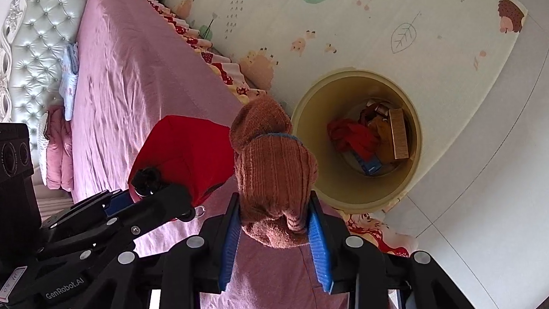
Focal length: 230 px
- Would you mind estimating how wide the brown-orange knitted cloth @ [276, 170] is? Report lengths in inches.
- 1.6in.
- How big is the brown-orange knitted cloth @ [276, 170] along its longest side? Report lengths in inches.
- 3.4in.
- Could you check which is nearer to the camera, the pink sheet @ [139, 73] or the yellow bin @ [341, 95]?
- The pink sheet.
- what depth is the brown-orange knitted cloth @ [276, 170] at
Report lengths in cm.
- 10.8cm.
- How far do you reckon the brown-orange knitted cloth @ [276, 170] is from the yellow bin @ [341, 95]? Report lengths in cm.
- 50.7cm.
